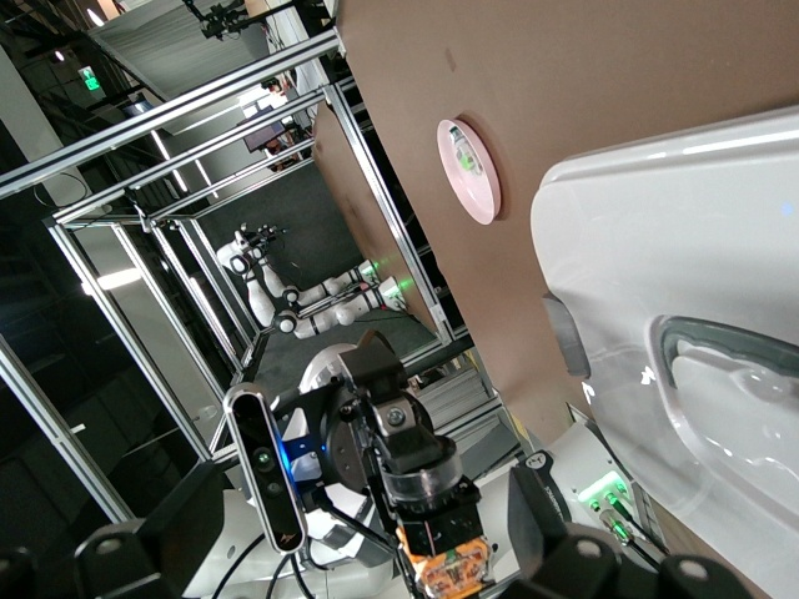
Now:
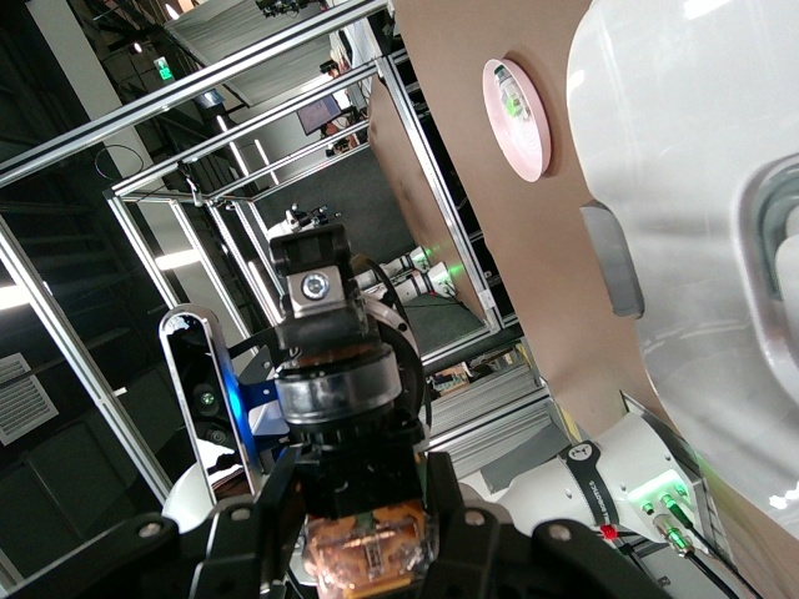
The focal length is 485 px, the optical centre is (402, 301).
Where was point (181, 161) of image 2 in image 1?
[128, 188]
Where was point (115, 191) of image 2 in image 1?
[57, 219]
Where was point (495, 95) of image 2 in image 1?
[449, 148]
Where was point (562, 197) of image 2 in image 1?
[510, 238]
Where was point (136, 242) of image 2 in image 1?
[80, 268]
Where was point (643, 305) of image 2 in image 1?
[590, 371]
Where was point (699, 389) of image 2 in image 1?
[631, 433]
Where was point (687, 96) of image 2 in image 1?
[615, 261]
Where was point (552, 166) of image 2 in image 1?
[501, 213]
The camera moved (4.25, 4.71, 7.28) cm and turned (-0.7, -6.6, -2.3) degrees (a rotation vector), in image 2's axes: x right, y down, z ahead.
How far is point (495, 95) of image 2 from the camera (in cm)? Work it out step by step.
Match in image 1: (449, 148)
Lens distortion: small
Without the rotation = (449, 148) rotated by (0.7, 6.6, 2.3) degrees = (513, 142)
Parallax in y = 142 − 95 = 47 px
Pixels from centre = 142 − 301 = -159 px
Depth = (focal length × move down − pixels from centre × move ahead) ÷ parallax = (485 × 4.71 − (-159) × 7.28) ÷ 47 = (2284.35 − (-1157.52)) ÷ 47 = 3441.87 ÷ 47 = 73.2 cm
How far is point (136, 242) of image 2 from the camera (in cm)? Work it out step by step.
Match in image 1: (80, 268)
Lens distortion: small
Without the rotation = (80, 268) rotated by (0.7, 6.6, 2.3) degrees = (156, 253)
Parallax in x = 156 − 136 = 20 px
Pixels from centre = 156 − 402 = -246 px
Depth = (focal length × move right − pixels from centre × move ahead) ÷ parallax = (485 × 4.25 − (-246) × 7.28) ÷ 20 = (2061.25 − (-1790.88)) ÷ 20 = 3852.13 ÷ 20 = 192.6 cm
